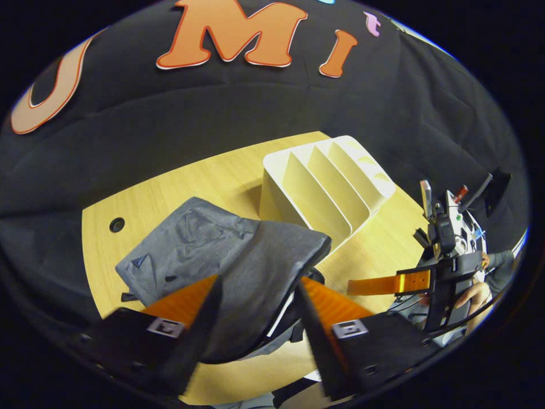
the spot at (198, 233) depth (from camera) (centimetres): 40
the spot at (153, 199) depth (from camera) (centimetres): 47
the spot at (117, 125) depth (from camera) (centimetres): 28
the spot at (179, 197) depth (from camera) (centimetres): 49
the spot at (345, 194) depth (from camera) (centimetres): 45
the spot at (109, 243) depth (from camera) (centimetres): 35
